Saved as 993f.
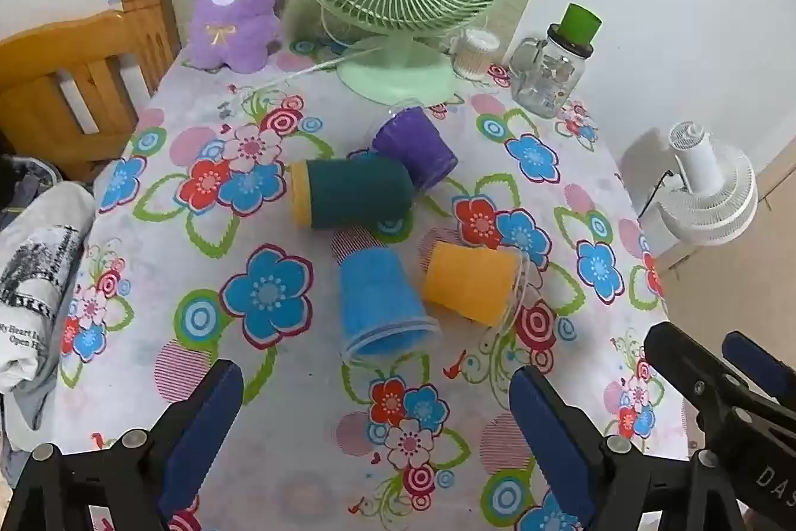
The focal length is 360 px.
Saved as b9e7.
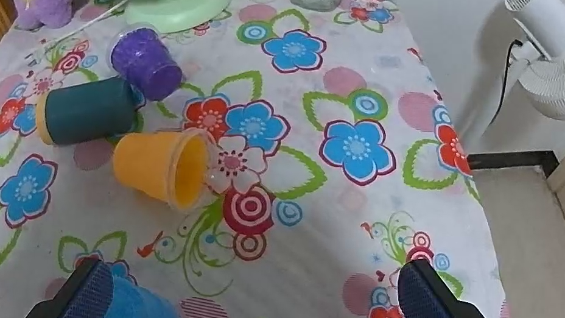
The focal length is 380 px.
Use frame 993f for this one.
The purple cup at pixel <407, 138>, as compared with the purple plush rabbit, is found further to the right in the image.
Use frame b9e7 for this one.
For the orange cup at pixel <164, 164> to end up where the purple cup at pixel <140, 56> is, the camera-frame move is 0.056 metres left, 0.121 metres up and 0.100 metres forward.
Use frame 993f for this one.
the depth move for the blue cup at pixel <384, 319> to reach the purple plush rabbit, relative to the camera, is farther
